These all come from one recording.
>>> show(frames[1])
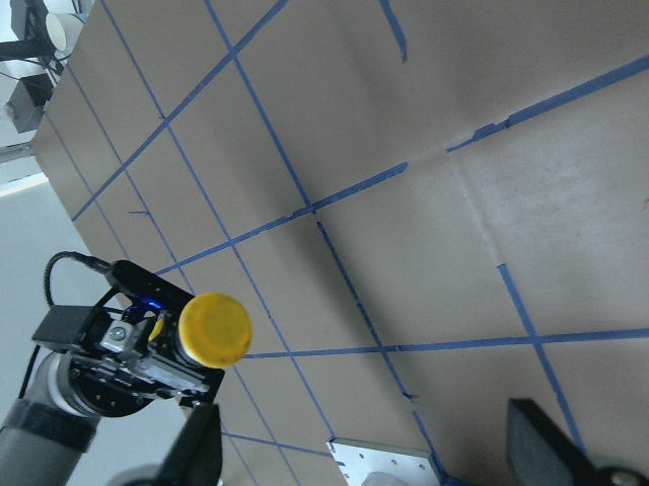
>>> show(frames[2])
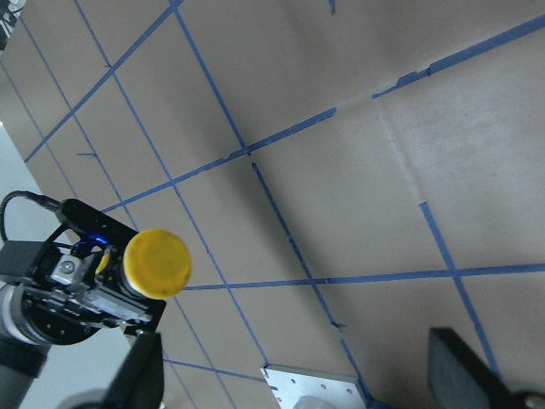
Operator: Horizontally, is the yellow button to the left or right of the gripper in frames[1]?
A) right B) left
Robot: B
